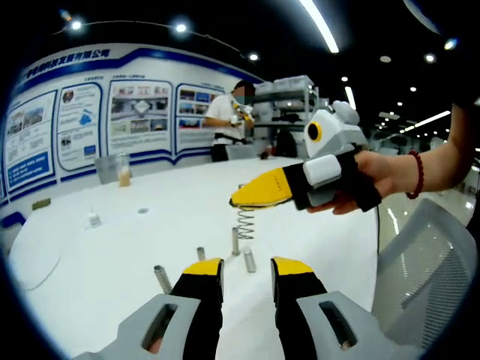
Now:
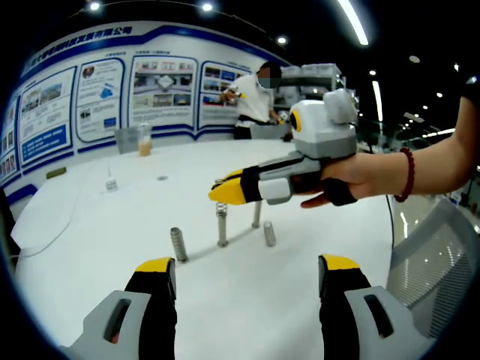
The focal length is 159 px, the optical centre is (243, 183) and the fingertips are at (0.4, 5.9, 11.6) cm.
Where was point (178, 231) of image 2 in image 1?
[161, 269]
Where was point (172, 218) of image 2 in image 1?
[156, 254]
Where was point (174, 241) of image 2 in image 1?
[159, 278]
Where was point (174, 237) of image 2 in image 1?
[158, 274]
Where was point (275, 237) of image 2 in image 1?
[255, 263]
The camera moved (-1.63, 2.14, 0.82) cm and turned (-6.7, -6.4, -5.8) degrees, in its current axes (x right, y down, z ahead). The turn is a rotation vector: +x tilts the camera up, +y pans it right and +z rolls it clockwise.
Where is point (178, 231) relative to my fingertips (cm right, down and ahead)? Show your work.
Match in image 1: (161, 269)
Lens distortion: too large to triangulate
Estimated depth ~ 17.9 cm
Right of the camera ~ -8.1 cm
Down from the camera ~ 5.9 cm
From the fingertips = (right, down, depth) - fingertips = (-8.1, 5.9, 17.9) - (0.4, 5.9, 11.6) = (-8.5, 0.0, 6.3) cm
Between the fingers? no
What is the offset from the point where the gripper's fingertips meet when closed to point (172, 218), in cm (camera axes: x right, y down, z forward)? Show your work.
Match in image 1: (156, 254)
Lens distortion: too large to triangulate
Estimated depth ~ 28.7 cm
Right of the camera ~ -14.0 cm
Down from the camera ~ 6.9 cm
From the fingertips = (right, down, depth) - fingertips = (-14.0, 6.9, 28.7) - (0.4, 5.9, 11.6) = (-14.4, 1.0, 17.1) cm
Between the fingers? no
